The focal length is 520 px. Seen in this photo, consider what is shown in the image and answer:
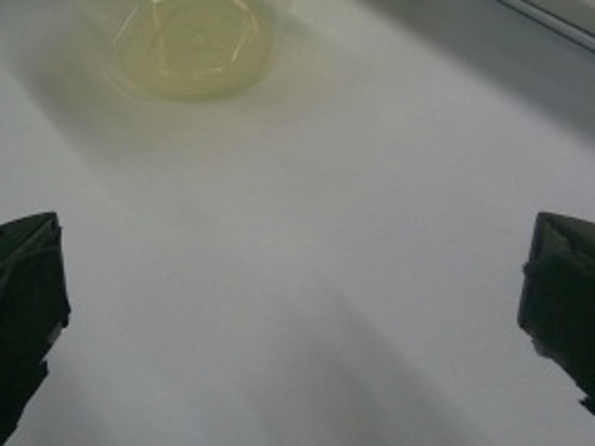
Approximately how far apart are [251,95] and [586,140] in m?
0.120

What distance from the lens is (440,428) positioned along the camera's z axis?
0.450ft

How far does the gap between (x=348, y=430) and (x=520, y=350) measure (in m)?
0.053

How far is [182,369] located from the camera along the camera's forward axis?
144mm

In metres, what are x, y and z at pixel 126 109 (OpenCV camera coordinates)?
(-0.068, -0.045, 0.195)

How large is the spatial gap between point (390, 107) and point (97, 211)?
4.45 inches

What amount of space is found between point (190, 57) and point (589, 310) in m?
0.177

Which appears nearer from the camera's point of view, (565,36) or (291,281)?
(291,281)

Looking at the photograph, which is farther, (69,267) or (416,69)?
(416,69)

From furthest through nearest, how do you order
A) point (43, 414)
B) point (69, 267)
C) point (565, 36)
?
point (565, 36) → point (69, 267) → point (43, 414)

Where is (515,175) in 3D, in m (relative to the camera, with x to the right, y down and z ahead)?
(0.072, -0.016, 0.178)

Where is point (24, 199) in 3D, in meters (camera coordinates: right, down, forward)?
(-0.097, -0.008, 0.174)

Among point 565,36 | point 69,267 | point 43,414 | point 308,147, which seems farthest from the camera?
point 565,36

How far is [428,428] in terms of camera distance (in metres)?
0.137

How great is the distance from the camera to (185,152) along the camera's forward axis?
185 mm

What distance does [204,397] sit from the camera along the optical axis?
14.0 centimetres

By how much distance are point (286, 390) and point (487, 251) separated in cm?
7.4

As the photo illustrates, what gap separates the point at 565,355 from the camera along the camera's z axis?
0.087 m

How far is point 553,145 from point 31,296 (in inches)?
6.82

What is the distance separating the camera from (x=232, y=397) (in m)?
0.140

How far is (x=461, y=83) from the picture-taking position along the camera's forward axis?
0.200 m

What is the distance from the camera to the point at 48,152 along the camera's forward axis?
7.27 inches

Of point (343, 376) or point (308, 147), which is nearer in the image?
point (343, 376)
